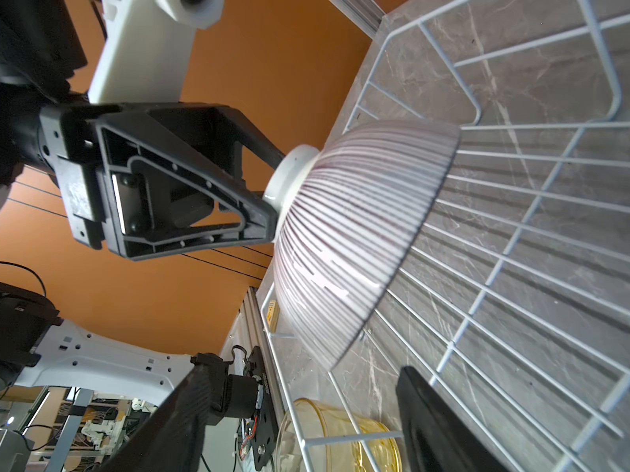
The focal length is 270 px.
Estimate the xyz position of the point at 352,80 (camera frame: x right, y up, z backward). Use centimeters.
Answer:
(9.8, 37.9, -67.9)

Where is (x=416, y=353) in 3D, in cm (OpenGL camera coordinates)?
(9.1, -9.9, -24.5)

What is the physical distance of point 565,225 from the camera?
20.1 centimetres

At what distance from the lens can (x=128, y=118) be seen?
0.11 metres

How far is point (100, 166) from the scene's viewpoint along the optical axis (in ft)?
0.38

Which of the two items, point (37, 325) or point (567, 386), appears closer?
point (567, 386)

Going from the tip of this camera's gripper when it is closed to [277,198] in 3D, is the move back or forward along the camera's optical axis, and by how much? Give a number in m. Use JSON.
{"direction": "forward", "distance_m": 0.020}

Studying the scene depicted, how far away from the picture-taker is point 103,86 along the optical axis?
0.12 meters

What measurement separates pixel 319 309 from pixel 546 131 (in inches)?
10.51

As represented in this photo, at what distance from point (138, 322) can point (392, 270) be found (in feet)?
2.73

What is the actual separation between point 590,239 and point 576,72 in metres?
0.14

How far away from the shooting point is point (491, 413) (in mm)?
203

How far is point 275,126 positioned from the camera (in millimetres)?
654

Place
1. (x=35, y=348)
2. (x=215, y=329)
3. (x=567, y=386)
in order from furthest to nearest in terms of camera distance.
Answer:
(x=215, y=329) → (x=35, y=348) → (x=567, y=386)

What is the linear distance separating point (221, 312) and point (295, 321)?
74.7 centimetres

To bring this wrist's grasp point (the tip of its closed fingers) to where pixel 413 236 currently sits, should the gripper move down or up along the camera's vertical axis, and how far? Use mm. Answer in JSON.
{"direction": "up", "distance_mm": 48}

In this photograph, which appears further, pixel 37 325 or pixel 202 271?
pixel 202 271

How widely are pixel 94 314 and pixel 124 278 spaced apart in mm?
123

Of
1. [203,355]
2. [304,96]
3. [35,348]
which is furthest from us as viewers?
[304,96]

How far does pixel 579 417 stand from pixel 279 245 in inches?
8.20

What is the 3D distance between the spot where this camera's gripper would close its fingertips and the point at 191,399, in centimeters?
3.7

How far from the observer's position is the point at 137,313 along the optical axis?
2.286 feet

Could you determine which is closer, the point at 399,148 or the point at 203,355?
the point at 399,148

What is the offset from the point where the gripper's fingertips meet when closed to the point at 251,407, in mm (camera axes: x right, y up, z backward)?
(-109, -234, -375)

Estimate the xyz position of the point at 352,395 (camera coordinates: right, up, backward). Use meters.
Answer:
(0.043, -0.176, -0.319)

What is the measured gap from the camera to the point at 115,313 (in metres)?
0.68

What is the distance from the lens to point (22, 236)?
554 millimetres
